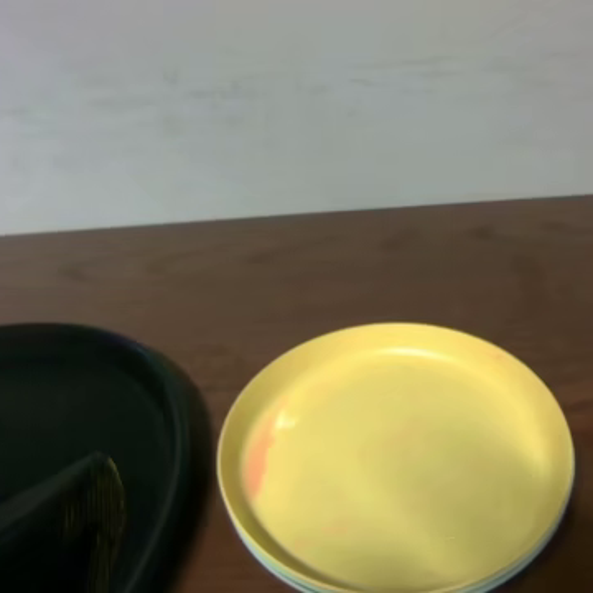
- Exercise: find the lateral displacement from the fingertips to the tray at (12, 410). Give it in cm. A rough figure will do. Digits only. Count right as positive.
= -25
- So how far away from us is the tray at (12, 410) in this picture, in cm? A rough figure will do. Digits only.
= 36
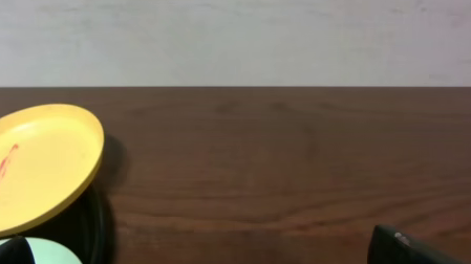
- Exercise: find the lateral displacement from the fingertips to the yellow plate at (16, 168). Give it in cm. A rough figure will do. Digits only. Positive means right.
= -20
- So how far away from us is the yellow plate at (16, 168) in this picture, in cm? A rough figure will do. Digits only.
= 37
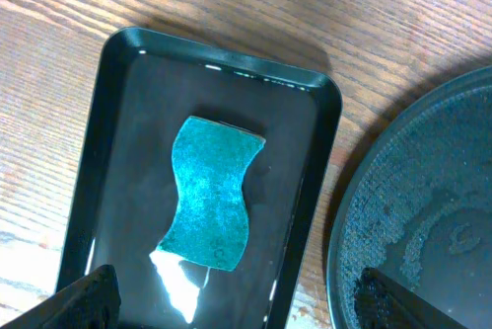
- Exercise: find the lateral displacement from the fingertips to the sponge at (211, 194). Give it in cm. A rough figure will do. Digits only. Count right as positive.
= -2
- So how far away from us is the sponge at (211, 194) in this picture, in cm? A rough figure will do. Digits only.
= 26
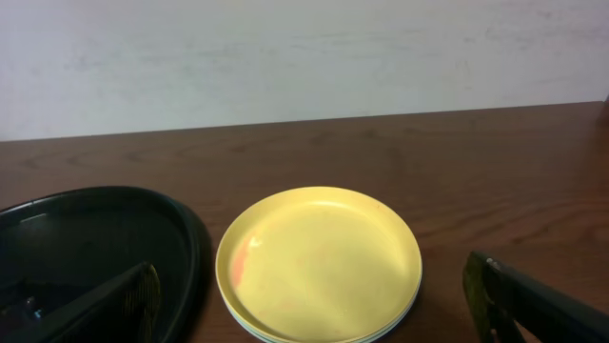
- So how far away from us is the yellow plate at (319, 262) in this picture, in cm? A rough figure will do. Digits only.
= 30
